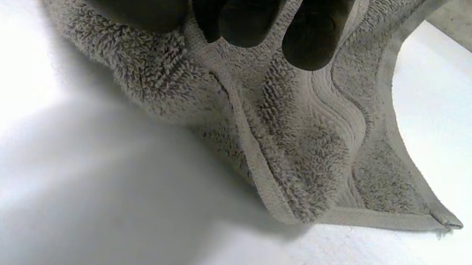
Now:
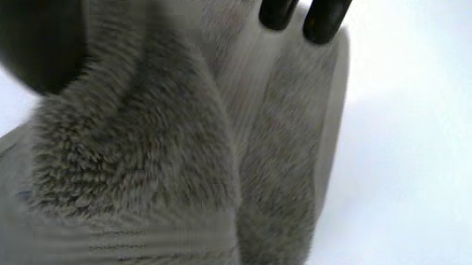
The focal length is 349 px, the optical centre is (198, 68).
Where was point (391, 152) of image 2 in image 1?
[465, 162]
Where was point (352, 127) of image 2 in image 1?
[426, 144]
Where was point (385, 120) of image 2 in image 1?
[442, 133]
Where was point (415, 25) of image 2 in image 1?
[408, 49]
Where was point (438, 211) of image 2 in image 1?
out of view
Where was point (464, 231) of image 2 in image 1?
out of view
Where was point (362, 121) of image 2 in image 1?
[429, 137]
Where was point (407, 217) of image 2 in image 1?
out of view
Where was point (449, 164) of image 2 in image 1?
out of view
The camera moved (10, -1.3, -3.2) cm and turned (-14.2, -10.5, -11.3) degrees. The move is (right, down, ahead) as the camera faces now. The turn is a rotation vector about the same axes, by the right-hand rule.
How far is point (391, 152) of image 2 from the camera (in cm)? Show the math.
Match in image 1: (465, 162)
Lens distortion: small
Corrected for the turn = (465, 162) rotated by (14.2, 10.5, 11.3) degrees = (543, 144)
Shift in x = 543 - 391 = 152 px
Pixels from centre = 543 - 198 = 345 px
Depth = (focal length * move right - pixels from centre * move ahead) / shift = (349 * 10 - 345 * (-3.2)) / 152 = (3490 - (-1104)) / 152 = 4594 / 152 = 30.2 cm
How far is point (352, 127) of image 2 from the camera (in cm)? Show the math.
Match in image 1: (426, 144)
Lens distortion: small
Corrected for the turn = (426, 144) rotated by (14.2, 10.5, 11.3) degrees = (504, 115)
Shift in x = 504 - 352 = 152 px
Pixels from centre = 504 - 198 = 306 px
Depth = (focal length * move right - pixels from centre * move ahead) / shift = (349 * 10 - 306 * (-3.2)) / 152 = (3490 - (-979.2)) / 152 = 4469.2 / 152 = 29.4 cm
